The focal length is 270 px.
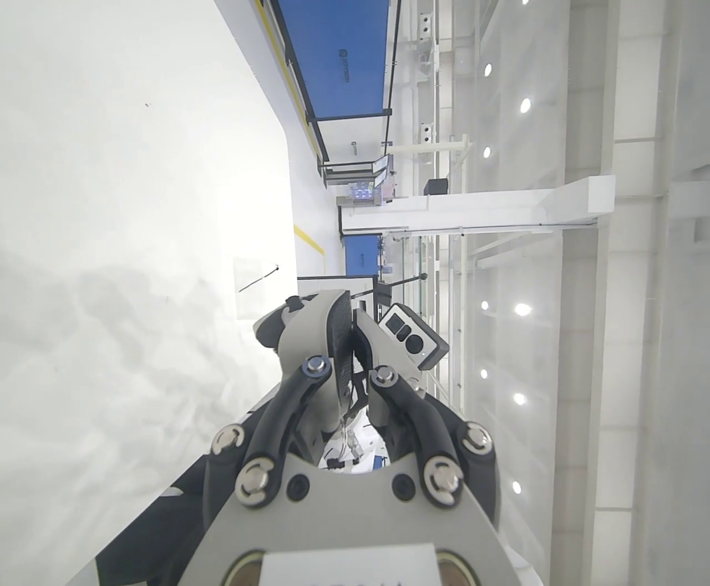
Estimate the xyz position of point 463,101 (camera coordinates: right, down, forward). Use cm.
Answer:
(188.7, -349.2, 417.0)

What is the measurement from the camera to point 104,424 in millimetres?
185

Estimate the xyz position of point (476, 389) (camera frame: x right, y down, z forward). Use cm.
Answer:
(223.0, 142.9, 444.5)

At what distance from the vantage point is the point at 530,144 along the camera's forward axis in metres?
3.086

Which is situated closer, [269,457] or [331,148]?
[269,457]

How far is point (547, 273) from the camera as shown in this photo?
3.003 meters

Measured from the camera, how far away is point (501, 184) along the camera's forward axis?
3607 mm

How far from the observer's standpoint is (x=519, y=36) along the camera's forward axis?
3.117 meters

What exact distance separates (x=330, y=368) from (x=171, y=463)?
0.873ft

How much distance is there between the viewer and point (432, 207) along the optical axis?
313.4 centimetres

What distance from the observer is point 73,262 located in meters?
0.170

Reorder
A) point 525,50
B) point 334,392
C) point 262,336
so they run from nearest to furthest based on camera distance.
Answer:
point 334,392 < point 262,336 < point 525,50

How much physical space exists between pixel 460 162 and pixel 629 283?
300.2 centimetres

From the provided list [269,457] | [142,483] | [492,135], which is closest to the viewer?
[269,457]

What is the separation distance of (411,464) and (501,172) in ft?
15.101

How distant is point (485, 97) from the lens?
3840 mm

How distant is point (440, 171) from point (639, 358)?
363.1 centimetres

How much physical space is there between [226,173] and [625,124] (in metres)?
3.460

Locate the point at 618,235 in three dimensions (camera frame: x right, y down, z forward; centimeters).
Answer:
(241.4, -67.0, 220.5)

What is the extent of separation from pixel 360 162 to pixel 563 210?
7.805 ft

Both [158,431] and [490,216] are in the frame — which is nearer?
[158,431]

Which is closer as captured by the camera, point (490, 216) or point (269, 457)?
point (269, 457)

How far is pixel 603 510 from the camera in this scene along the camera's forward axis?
2252mm
